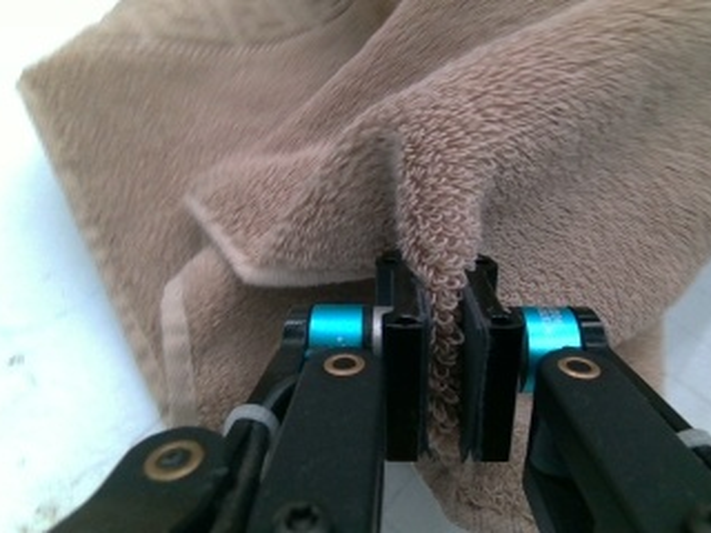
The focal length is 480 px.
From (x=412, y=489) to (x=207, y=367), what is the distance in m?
0.07

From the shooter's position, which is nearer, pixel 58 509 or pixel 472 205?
pixel 472 205

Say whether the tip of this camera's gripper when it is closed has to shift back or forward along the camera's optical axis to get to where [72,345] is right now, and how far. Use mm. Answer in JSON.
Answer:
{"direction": "forward", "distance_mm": 59}

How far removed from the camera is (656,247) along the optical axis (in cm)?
13.0

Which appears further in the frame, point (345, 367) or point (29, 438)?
point (29, 438)

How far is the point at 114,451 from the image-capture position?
15.4 centimetres

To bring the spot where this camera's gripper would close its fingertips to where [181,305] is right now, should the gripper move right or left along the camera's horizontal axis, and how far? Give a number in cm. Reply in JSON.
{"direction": "left", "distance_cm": 6.3}

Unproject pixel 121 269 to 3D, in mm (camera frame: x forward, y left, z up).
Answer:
(170, 80, -1)

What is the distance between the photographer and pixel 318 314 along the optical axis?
0.280 feet

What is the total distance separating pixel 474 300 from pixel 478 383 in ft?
0.05

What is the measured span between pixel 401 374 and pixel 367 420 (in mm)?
21

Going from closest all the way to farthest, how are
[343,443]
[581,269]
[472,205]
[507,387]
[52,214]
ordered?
[343,443] < [507,387] < [472,205] < [581,269] < [52,214]

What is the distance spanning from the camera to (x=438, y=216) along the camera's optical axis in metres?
0.10

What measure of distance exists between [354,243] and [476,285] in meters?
0.04

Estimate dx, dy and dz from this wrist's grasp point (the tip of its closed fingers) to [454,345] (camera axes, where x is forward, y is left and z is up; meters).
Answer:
(-0.021, -0.003, -0.008)

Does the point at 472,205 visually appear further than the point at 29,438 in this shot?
No

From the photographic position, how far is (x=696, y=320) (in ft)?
0.55

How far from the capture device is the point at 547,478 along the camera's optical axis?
0.07m

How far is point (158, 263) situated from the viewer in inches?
6.74

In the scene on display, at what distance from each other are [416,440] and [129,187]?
148 millimetres

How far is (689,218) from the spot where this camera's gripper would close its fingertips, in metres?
0.08

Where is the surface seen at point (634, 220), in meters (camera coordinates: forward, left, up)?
(0.127, -0.077, 0.013)

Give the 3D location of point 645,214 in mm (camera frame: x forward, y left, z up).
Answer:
(127, -80, 14)

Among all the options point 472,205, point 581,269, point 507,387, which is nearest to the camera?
point 507,387

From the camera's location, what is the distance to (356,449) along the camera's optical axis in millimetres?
55

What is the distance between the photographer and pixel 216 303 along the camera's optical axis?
13.5 cm

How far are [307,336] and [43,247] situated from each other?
15.8cm
